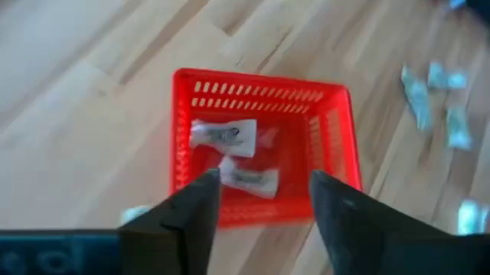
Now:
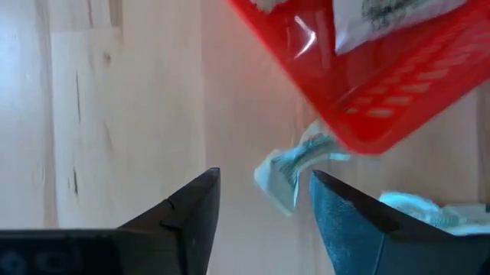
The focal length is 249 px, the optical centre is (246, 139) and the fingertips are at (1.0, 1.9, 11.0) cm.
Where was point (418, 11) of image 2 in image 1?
[251, 188]
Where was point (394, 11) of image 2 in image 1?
[242, 181]
